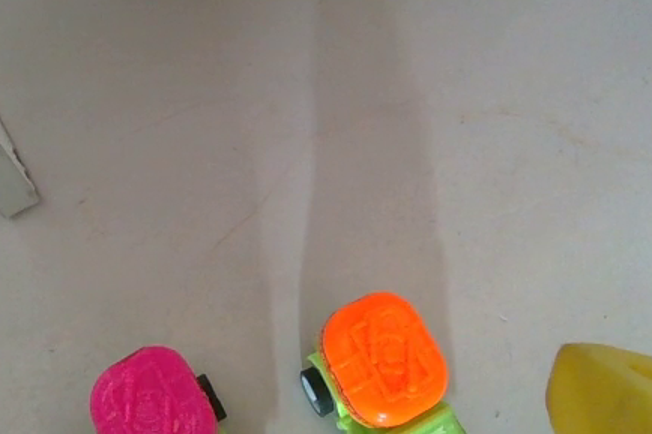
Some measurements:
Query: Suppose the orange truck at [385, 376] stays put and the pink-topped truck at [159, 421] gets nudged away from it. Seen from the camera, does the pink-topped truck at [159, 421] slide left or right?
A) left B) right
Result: A
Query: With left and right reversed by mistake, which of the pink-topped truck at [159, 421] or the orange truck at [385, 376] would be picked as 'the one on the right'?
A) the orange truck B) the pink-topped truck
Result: B
